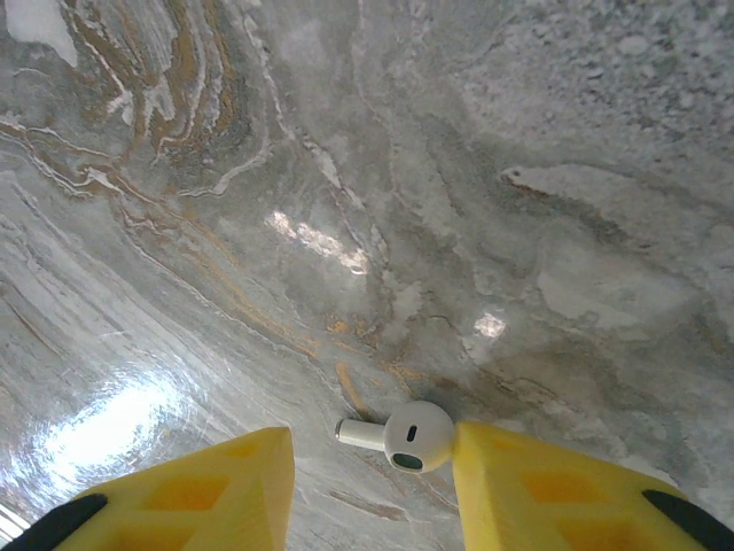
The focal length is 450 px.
Operator: Find the depth of the loose earbud at (415, 435).
Robot: 9.6 cm
Operator: Which one's nearer, the surface at (320, 355) or the surface at (557, 405)?
Robot: The surface at (557, 405)
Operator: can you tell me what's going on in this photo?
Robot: a gripper with two yellow fingers is positioned around a small white earbud lying on a shiny grey marbled surface with tan and white veins.
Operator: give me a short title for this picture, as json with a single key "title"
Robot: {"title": "gripper reaching an earbud on a marbled surface"}
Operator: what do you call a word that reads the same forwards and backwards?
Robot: a word like that is called a palindrome.
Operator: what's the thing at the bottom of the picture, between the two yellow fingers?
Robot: it's a white wireless earbud.
Operator: Tell me how far into the scene the worktop at (517, 172) sits, measured from the camera.
Robot: 7.5 cm
